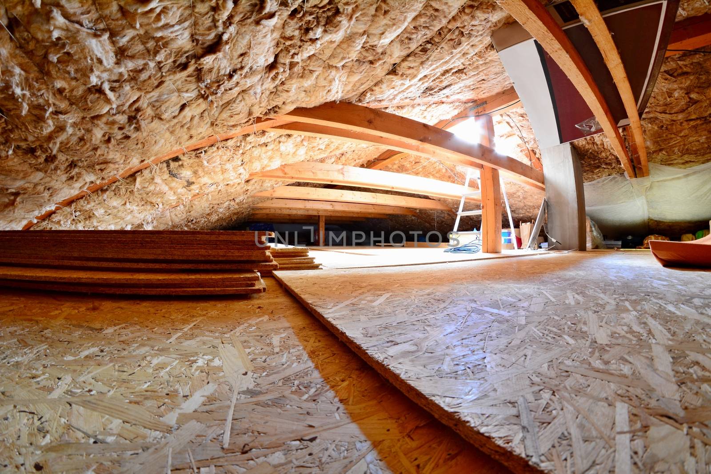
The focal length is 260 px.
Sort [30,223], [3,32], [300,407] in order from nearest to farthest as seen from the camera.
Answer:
[300,407] → [3,32] → [30,223]

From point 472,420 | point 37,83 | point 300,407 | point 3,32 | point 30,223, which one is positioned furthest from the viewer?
point 30,223

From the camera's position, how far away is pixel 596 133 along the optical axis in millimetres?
2631

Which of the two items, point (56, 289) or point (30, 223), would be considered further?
point (30, 223)

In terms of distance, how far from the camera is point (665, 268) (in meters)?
1.89

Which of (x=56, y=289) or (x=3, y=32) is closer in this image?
(x=3, y=32)

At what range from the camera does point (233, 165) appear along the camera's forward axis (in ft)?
10.2

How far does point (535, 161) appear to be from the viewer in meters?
5.13

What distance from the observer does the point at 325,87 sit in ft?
6.42

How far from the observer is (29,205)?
6.33 ft

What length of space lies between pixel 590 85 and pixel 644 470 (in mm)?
2324

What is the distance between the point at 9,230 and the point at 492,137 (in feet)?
17.0

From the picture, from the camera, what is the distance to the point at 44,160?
5.08 ft

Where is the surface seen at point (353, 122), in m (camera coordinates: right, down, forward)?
(-0.02, -1.02, 2.34)

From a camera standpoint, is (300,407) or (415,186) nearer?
(300,407)

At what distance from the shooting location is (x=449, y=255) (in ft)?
12.4

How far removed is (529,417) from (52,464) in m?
0.73

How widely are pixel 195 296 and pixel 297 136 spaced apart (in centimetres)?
217

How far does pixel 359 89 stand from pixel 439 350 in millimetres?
2205

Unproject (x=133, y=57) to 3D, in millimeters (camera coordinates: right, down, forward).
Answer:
(-1050, -849, 1239)

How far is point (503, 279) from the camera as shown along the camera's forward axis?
161cm

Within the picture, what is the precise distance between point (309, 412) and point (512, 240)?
5.75 meters

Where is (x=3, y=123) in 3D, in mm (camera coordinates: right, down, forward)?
(-1719, -553, 1276)
